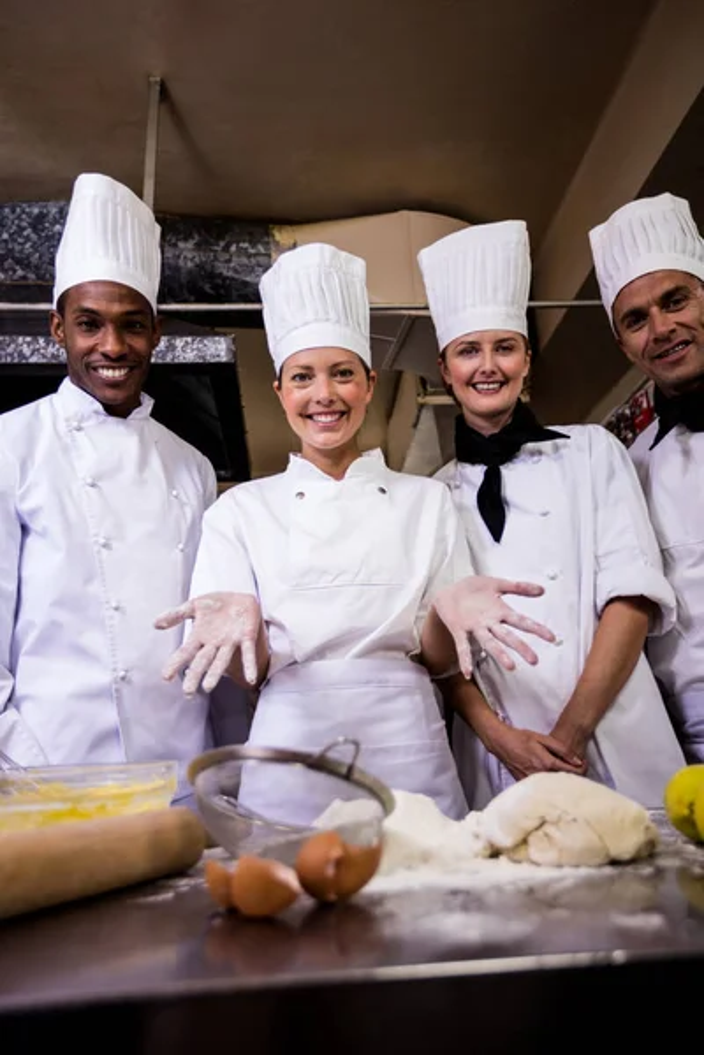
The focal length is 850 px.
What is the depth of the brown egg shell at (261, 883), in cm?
58.3
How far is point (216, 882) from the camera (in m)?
0.609
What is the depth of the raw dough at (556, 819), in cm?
80.3
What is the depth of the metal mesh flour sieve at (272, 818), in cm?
73.3
